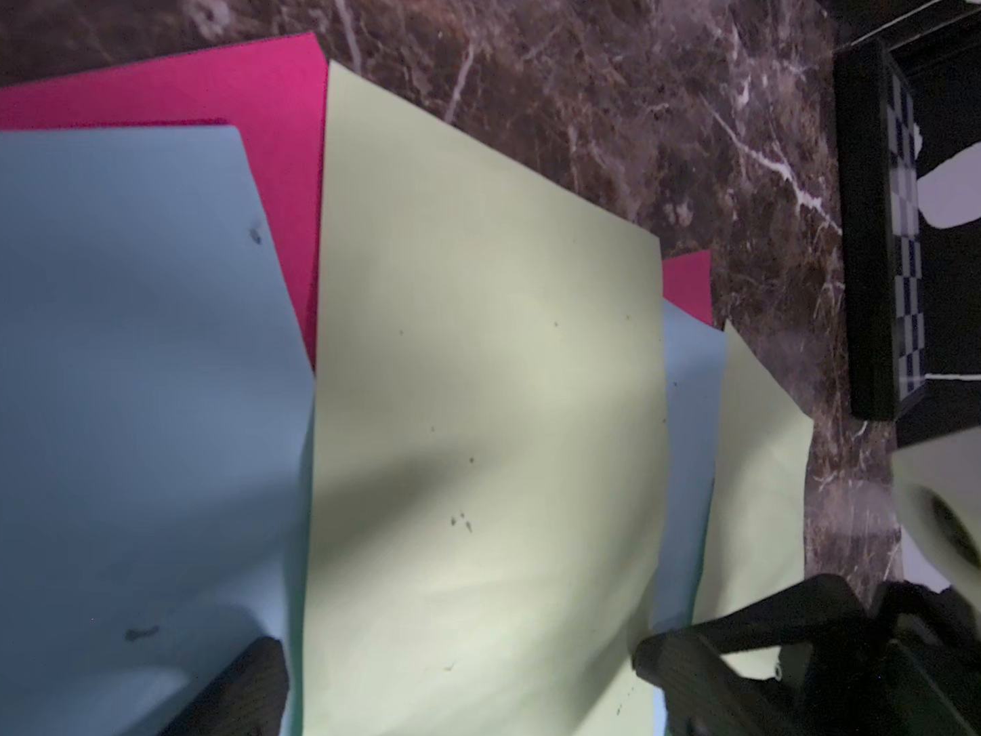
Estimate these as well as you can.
Straight-line range from the fingertips to the light blue sheet at (41, 387): 3.5 inches.
The lateral and vertical move bringing the gripper in line with the light green sheet at (483, 352) is 0.2 inches right and 1.6 inches up.
Projected onto the approach axis, the distance from the fingertips to the light green sheet at (483, 352) comes to 2.3 inches.
